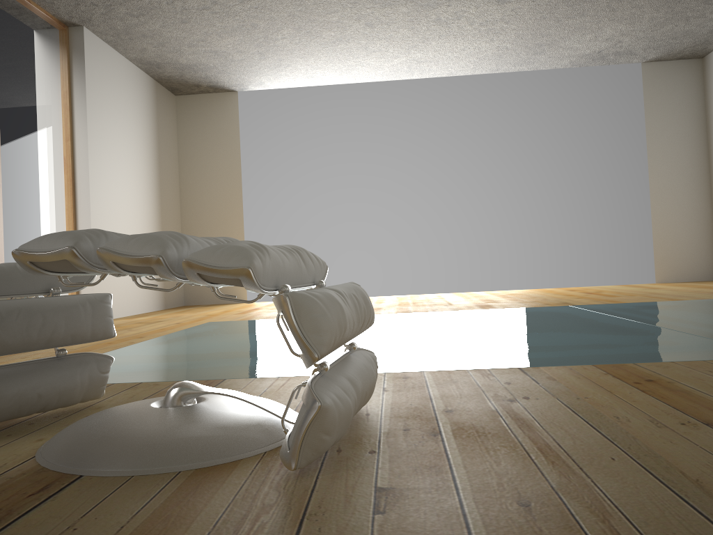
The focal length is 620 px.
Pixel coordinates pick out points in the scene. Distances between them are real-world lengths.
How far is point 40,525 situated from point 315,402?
1.37ft

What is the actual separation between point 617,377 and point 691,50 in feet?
20.0

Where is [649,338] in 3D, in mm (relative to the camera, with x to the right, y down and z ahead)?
(1156, 351, 2431)

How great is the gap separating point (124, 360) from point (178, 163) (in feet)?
16.3

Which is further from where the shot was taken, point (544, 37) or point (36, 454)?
point (544, 37)

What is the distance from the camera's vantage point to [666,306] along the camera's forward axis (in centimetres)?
384

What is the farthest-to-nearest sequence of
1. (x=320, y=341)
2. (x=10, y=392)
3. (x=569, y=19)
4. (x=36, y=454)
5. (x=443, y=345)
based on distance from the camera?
1. (x=569, y=19)
2. (x=443, y=345)
3. (x=10, y=392)
4. (x=36, y=454)
5. (x=320, y=341)

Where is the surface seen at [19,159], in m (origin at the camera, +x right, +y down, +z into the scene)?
(-2.40, -0.63, 4.38)

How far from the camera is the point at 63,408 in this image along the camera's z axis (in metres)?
1.65

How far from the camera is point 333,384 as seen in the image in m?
1.12

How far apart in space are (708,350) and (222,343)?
206 centimetres

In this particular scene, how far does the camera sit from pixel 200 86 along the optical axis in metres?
6.89

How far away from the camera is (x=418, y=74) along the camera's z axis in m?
6.88

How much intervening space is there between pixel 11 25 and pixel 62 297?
3.70m

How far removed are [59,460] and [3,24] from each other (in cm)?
417

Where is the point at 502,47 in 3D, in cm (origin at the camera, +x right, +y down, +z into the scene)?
(145, -200, 612)

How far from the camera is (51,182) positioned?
4787 millimetres

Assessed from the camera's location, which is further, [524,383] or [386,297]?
[386,297]

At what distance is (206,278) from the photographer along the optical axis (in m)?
1.06

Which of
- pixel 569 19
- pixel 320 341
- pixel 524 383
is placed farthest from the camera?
pixel 569 19

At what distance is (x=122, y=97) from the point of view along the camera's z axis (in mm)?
5773

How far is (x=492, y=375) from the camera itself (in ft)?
5.96

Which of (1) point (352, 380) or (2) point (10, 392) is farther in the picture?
(2) point (10, 392)
